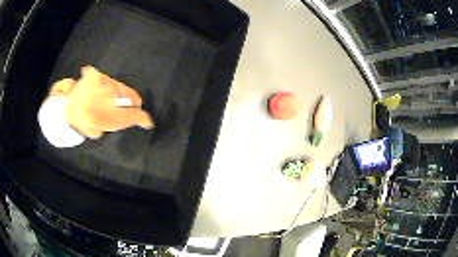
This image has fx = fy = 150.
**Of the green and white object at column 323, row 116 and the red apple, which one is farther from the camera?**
green and white object

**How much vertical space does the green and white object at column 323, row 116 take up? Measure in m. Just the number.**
0.056

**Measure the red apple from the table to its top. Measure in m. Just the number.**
0.066

